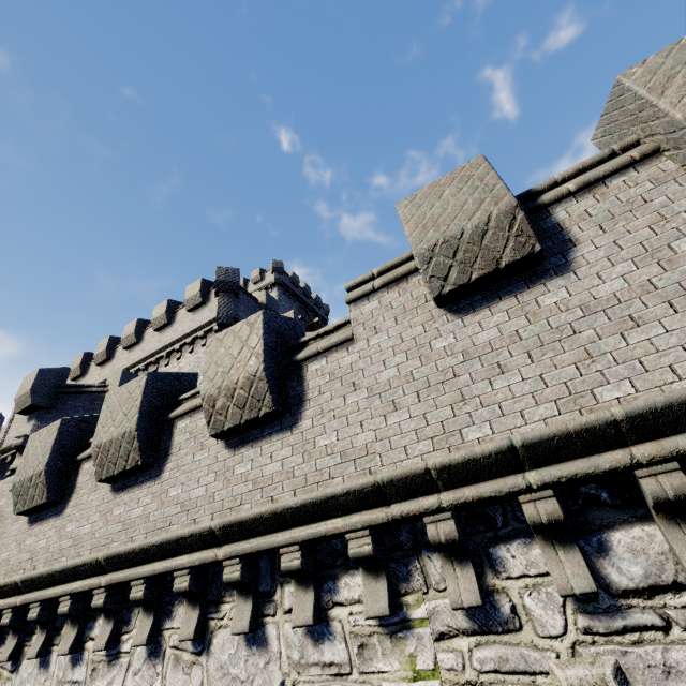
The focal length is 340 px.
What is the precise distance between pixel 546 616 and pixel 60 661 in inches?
316

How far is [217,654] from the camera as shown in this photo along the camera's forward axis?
15.3ft

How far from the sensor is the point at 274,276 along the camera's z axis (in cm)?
3894

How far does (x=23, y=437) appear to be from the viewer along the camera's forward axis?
14680mm

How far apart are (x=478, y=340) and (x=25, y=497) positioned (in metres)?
9.78

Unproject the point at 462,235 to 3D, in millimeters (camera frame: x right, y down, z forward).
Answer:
(1522, -1372, 4367)

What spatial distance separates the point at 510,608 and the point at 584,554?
0.88 meters

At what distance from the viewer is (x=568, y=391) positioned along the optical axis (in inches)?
136

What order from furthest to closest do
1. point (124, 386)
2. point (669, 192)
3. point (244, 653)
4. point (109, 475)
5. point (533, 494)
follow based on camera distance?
point (124, 386) → point (109, 475) → point (244, 653) → point (669, 192) → point (533, 494)

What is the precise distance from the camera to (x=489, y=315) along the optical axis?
13.9ft

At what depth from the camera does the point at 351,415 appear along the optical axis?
4656 millimetres

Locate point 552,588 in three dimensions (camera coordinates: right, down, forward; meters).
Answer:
(1.99, 2.33, 3.25)

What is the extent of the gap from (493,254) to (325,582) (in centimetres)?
461

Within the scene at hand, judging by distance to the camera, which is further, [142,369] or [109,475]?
[142,369]

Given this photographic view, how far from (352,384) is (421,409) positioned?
3.66 ft

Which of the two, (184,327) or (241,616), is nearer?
(241,616)

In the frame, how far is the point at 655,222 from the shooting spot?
12.3 feet

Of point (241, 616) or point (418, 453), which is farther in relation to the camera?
point (241, 616)

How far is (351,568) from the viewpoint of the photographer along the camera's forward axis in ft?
14.0

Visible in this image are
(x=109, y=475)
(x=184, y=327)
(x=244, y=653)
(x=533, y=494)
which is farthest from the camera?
(x=184, y=327)

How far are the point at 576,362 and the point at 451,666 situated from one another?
3.27 m

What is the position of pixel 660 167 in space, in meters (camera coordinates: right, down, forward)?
(3.68, -2.03, 3.97)

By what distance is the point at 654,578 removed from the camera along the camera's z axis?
9.72 ft
